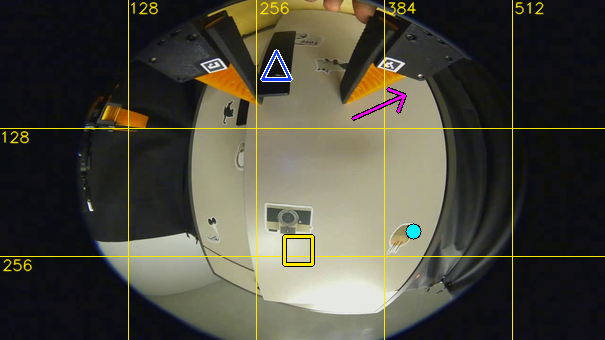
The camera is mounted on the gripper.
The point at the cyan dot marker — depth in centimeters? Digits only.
12.8
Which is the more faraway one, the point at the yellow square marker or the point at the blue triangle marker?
point at the yellow square marker
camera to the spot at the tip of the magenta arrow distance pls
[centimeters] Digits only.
12.5
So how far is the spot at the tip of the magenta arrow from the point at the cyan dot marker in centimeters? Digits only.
18.1
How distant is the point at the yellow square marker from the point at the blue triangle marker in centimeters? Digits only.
23.1
